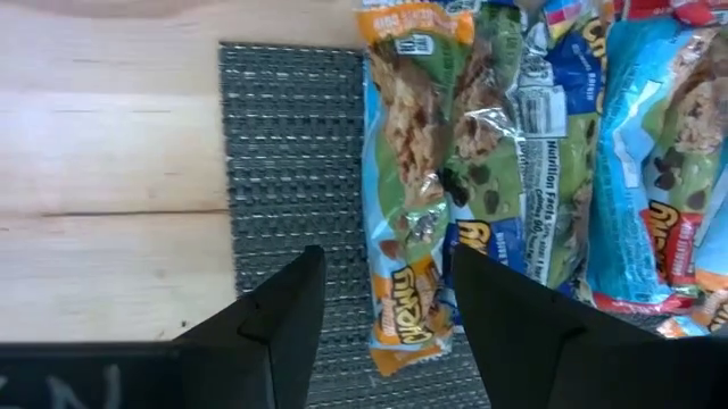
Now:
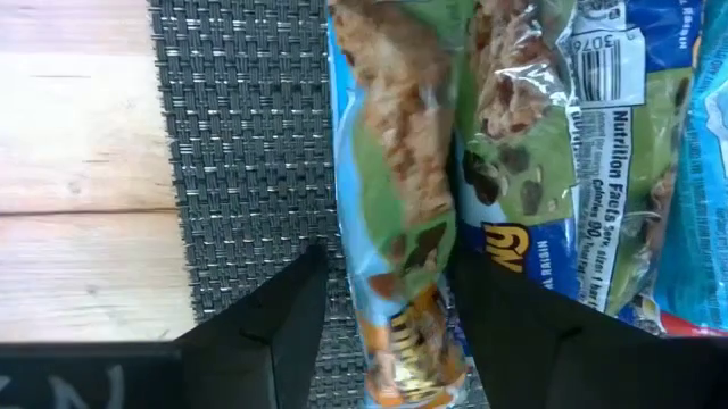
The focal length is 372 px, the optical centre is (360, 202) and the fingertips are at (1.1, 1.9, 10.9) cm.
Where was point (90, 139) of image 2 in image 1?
[167, 157]
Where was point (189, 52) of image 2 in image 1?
[245, 95]
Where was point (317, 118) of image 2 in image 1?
[336, 143]
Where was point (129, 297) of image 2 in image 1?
[186, 279]
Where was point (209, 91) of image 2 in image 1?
[258, 123]
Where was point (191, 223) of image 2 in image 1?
[238, 221]
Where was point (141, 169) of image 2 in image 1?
[204, 180]
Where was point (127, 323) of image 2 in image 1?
[184, 300]
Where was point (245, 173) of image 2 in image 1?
[281, 183]
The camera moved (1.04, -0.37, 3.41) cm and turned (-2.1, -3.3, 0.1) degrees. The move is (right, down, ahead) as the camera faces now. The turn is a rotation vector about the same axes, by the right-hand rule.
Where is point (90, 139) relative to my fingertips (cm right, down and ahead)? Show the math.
Match in image 1: (167, 157)
Lens distortion: small
Corrected for the turn = (167, 157) rotated by (2.1, 3.3, -0.1) degrees = (192, 145)
Disparity in x = 192 - 90 = 102 px
Pixels from centre = 192 - 360 = -168 px
Depth = (focal length × move right - pixels from centre × move ahead) / disparity = (372 × 1.04 - (-168) × 3.41) / 102 = (386.88 - (-572.88)) / 102 = 959.76 / 102 = 9.4 cm
Right of the camera = (x - centre x) × depth / focal length = (90 - 360) × 9.4 / 372 = -6.8 cm
Down from the camera = (y - centre y) × depth / focal length = (139 - 202) × 9.4 / 372 = -1.6 cm
Offset = (right, down, depth) - fingertips = (-6.8, -1.6, 9.4) - (1.1, 1.9, 10.9) = (-7.9, -3.5, -1.5) cm
Between the fingers? no
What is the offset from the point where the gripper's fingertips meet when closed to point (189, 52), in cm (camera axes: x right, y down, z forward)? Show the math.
Match in image 1: (245, 95)
Lens distortion: small
Corrected for the turn = (245, 95) rotated by (2.1, 3.3, -0.1) degrees = (267, 82)
Disparity in x = 267 - 189 = 78 px
Pixels from centre = 267 - 360 = -93 px
Depth = (focal length × move right - pixels from centre × move ahead) / disparity = (372 × 1.04 - (-93) × 3.41) / 78 = (386.88 - (-317.13)) / 78 = 704.01 / 78 = 9.0 cm
Right of the camera = (x - centre x) × depth / focal length = (189 - 360) × 9.0 / 372 = -4.1 cm
Down from the camera = (y - centre y) × depth / focal length = (52 - 202) × 9.0 / 372 = -3.6 cm
Offset = (right, down, depth) - fingertips = (-4.1, -3.6, 9.0) - (1.1, 1.9, 10.9) = (-5.2, -5.5, -1.9) cm
Between the fingers? no
